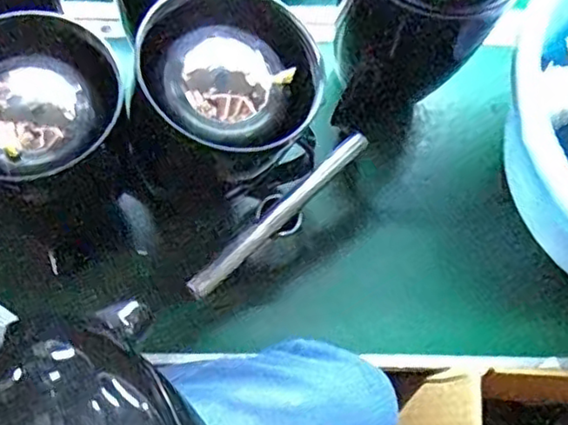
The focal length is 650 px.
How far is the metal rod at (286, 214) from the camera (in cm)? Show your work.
Edges: (190, 294), (365, 137)
Real size ≈ 19.3 cm
Size in pixels = sqrt((365 - 190)^2 + (294 - 137)^2) = 235 px
Depth = focal length * real size / size in pixels = 650 * 19.3 / 235 = 53.4 cm
